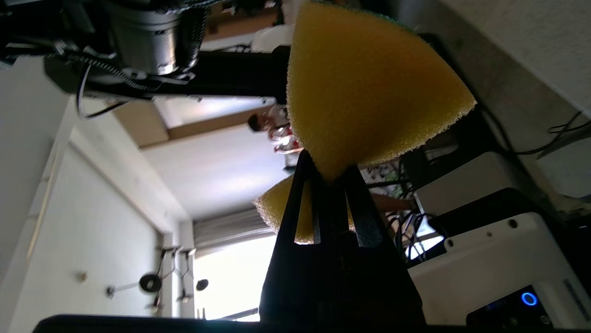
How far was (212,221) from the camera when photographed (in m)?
4.63

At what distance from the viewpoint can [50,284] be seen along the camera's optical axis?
7.031 ft

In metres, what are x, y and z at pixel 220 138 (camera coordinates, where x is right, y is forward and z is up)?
(-0.943, 3.701, 0.316)

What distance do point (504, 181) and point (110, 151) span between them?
3.52 metres

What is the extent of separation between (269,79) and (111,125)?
3359mm

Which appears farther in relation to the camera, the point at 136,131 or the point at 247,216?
the point at 247,216

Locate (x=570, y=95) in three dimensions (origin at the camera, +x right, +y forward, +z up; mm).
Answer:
(237, 254, 59)

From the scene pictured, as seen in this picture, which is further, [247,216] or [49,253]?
[247,216]

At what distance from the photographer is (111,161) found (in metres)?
3.10

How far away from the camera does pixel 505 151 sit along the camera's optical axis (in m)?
0.38

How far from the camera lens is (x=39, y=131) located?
2137 millimetres

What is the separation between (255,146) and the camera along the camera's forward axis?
3.89 metres

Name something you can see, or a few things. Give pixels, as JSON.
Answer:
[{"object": "sponge", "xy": [364, 83]}]

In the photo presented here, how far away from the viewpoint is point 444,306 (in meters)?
0.24

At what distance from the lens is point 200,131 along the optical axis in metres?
3.66

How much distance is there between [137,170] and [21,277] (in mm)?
1868

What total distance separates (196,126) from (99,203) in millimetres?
1404

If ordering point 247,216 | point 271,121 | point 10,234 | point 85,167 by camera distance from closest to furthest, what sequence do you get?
1. point 10,234
2. point 85,167
3. point 271,121
4. point 247,216
